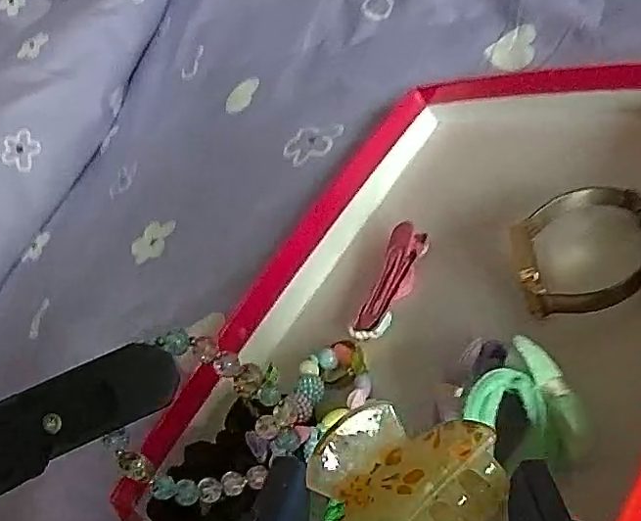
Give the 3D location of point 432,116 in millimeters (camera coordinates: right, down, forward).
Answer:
(65, -88, 352)

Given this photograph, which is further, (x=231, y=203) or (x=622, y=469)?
(x=231, y=203)

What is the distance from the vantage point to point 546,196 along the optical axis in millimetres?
257

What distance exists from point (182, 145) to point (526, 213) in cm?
35.5

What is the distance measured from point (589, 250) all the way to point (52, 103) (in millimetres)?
599

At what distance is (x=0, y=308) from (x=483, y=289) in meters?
0.513

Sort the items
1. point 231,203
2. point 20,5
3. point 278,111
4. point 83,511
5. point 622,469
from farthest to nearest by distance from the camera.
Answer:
point 20,5
point 278,111
point 231,203
point 83,511
point 622,469

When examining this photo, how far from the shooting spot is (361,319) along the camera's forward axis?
0.265 meters

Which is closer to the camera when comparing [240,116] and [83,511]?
[83,511]

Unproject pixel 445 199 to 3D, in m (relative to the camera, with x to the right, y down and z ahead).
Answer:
(0.063, -0.032, 0.301)

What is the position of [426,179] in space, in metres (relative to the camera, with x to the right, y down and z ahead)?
(0.057, -0.044, 0.324)

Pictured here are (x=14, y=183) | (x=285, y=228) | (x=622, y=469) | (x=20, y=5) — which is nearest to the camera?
(x=622, y=469)

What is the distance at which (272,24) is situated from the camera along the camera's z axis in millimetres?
545

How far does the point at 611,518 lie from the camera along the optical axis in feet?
0.474

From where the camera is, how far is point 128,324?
0.395 metres

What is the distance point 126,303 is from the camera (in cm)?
41.5

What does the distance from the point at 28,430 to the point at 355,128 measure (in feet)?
0.990

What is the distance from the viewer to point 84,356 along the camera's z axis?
15.84 inches

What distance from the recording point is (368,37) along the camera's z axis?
451 mm

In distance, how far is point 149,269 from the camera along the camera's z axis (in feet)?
1.396

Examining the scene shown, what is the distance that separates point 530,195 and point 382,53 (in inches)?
8.39

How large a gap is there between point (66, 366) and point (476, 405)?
1.087 feet

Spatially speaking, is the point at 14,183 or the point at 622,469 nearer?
the point at 622,469
